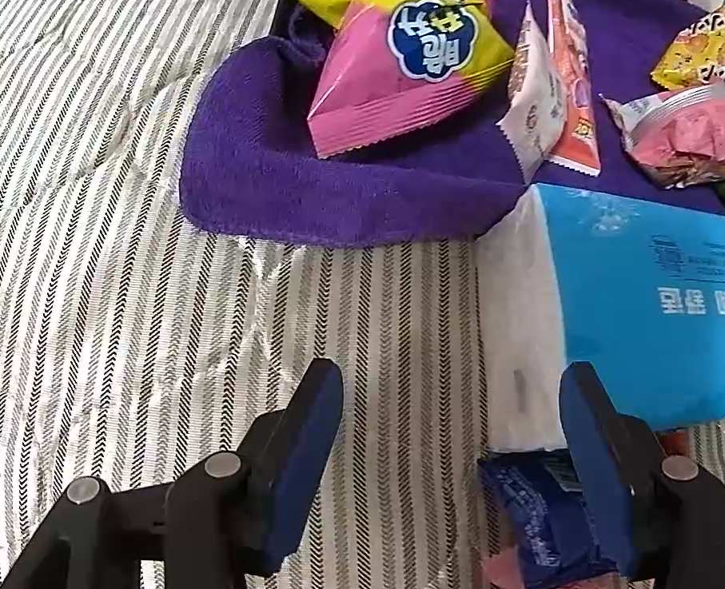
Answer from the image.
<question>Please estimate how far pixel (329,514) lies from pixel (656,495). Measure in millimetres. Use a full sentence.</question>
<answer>A straight line from pixel (329,514) to pixel (656,495) would be 119 millimetres long.</answer>
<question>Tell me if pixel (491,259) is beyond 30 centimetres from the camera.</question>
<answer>Nope</answer>
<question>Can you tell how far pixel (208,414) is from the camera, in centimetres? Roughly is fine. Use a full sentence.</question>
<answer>Seen from the camera, pixel (208,414) lies at a depth of 17 centimetres.</answer>
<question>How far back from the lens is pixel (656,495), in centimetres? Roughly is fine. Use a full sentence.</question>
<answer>In this image, the depth of pixel (656,495) is roughly 7 centimetres.</answer>
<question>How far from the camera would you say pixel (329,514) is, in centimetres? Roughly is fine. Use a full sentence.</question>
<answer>The z-distance from the camera to pixel (329,514) is 16 centimetres.</answer>
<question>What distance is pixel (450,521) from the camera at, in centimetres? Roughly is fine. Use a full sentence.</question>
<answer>In this image, the depth of pixel (450,521) is roughly 16 centimetres.</answer>
